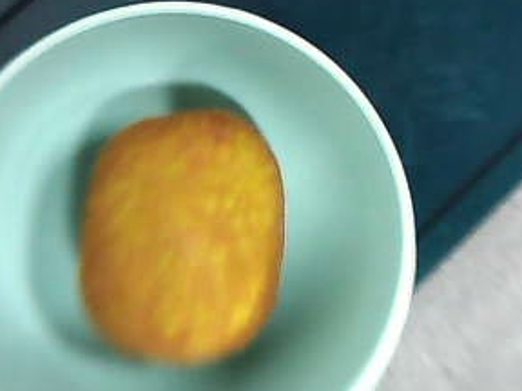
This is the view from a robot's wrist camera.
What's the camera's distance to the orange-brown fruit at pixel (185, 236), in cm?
~21.6 centimetres.
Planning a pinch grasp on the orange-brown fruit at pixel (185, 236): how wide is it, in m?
~0.055 metres.
